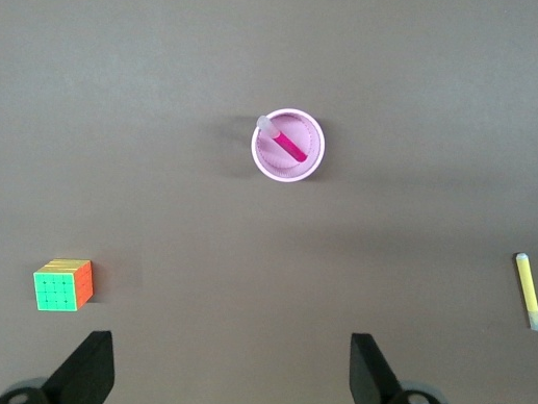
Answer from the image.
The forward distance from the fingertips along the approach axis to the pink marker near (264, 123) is 32.5 centimeters.
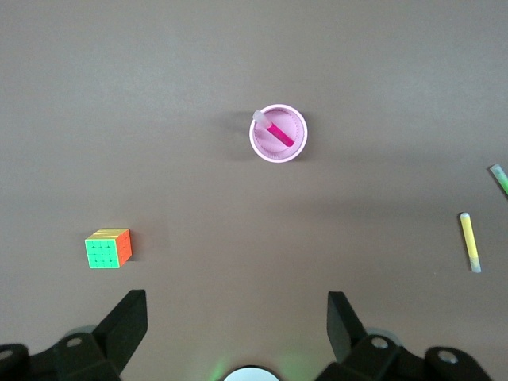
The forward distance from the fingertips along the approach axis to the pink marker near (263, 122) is 31.7 centimeters.
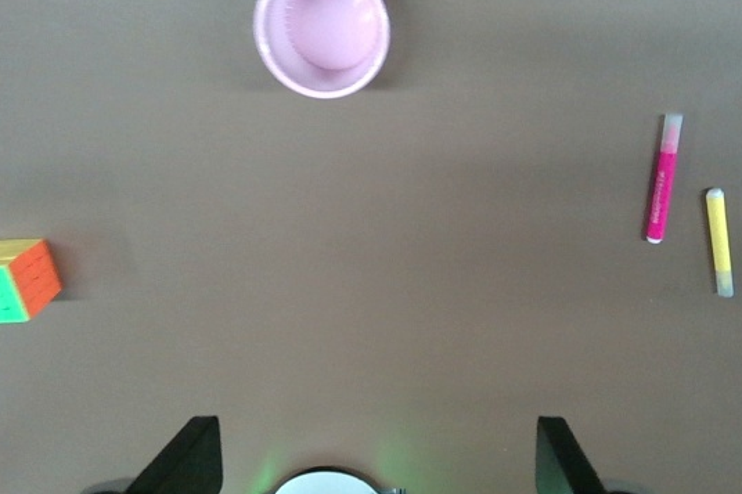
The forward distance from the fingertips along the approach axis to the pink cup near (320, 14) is 29.3 centimeters.
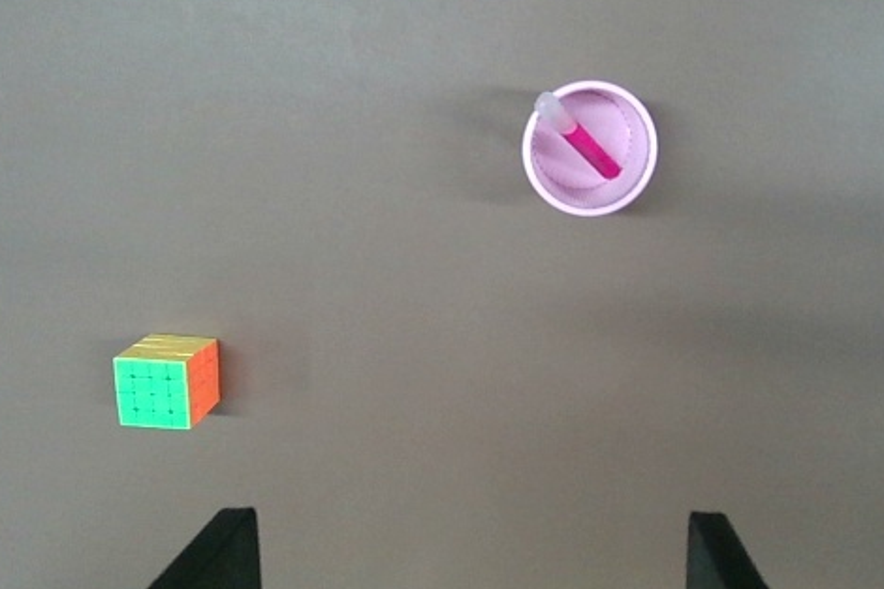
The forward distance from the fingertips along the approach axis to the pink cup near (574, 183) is 42.4 centimeters.
